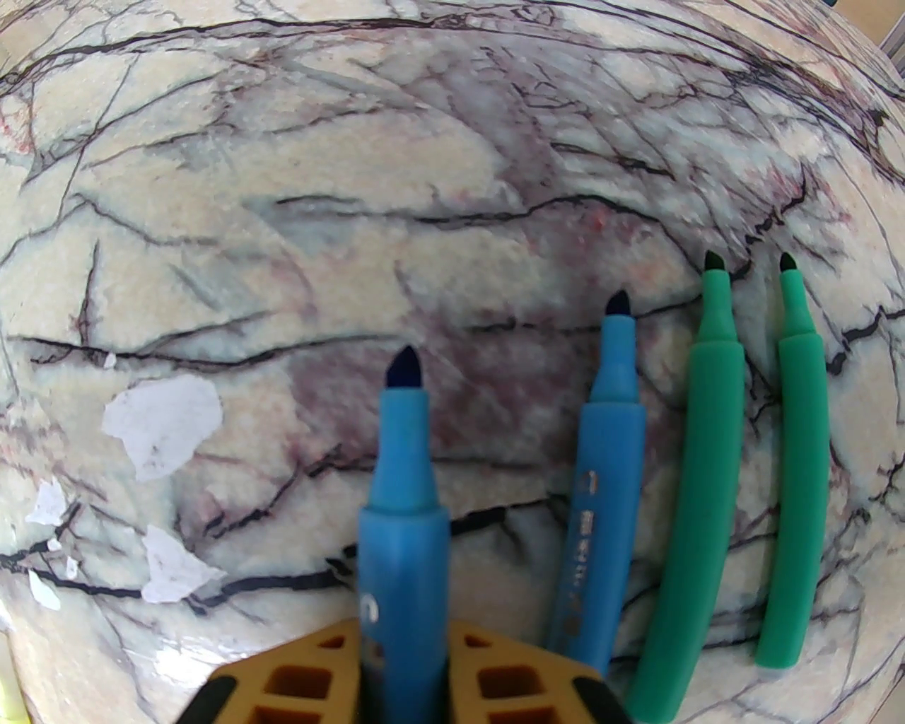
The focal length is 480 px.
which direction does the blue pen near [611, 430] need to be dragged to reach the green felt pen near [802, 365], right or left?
right

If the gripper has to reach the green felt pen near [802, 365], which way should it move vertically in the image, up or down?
up

